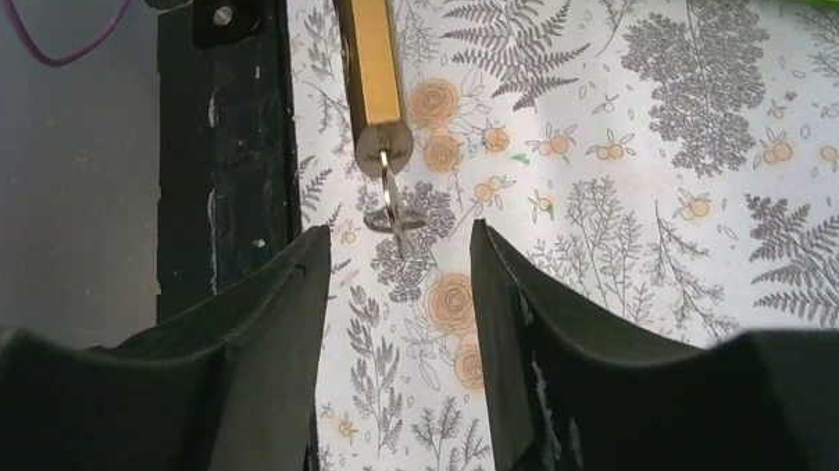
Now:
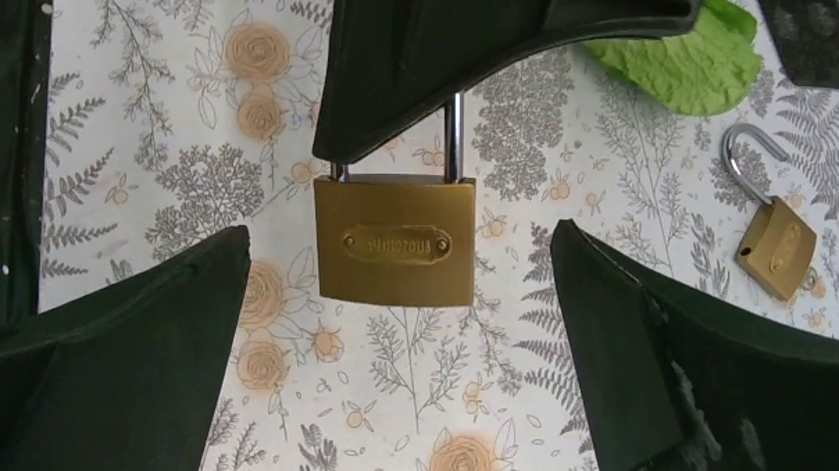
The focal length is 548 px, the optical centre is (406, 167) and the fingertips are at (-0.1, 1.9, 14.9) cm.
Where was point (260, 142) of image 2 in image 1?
[445, 174]
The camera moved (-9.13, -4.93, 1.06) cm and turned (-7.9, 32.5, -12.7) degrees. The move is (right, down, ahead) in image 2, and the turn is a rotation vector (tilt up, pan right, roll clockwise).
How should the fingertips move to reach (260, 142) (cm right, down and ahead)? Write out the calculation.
Match in image 1: (445, 174)
Lens distortion: small
Without the rotation = (445, 174) rotated by (7.9, -32.5, 12.7) degrees = (117, 63)
Disparity in x = 117 - 260 = -143 px
Pixels from centre = 117 - 406 = -289 px
Depth = (focal length × move right - pixels from centre × move ahead) / disparity = (548 × (-9.13) - (-289) × 1.06) / (-143) = (-5003.24 - (-306.34)) / (-143) = -4696.9 / (-143) = 32.8 cm
Right of the camera = (x - centre x) × depth / focal length = (260 - 406) × 32.8 / 548 = -8.7 cm
Down from the camera = (y - centre y) × depth / focal length = (142 - 167) × 32.8 / 548 = -1.5 cm
From the fingertips = (right, down, depth) - fingertips = (-8.7, -1.5, 32.8) - (-0.1, 1.9, 14.9) = (-8.6, -3.4, 17.9) cm
Would the fingertips close on that exact spot? no
